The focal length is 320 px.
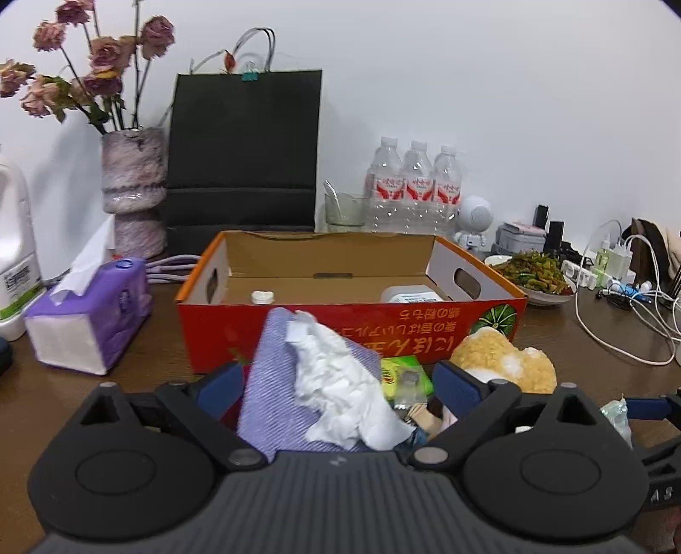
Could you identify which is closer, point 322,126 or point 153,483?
point 153,483

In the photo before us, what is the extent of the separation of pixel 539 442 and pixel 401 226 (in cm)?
57.8

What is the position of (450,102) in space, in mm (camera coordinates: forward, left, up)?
(568, -239, 389)

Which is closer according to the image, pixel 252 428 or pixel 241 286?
pixel 252 428

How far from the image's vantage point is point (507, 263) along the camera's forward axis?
49.6 centimetres

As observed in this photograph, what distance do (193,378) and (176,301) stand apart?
75 mm

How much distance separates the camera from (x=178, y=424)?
0.071 metres

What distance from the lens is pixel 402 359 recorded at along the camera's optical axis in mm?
273

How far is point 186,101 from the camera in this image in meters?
0.410

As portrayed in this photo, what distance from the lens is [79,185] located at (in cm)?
51.5

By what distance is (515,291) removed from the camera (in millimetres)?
303

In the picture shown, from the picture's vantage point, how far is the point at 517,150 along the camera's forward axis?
625mm

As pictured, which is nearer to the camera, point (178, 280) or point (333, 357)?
point (333, 357)

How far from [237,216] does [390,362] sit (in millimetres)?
360

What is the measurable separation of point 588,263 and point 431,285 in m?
0.546

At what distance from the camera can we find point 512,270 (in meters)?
0.474

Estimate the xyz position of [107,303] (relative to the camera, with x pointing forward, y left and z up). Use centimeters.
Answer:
(23.7, 21.3, -1.6)
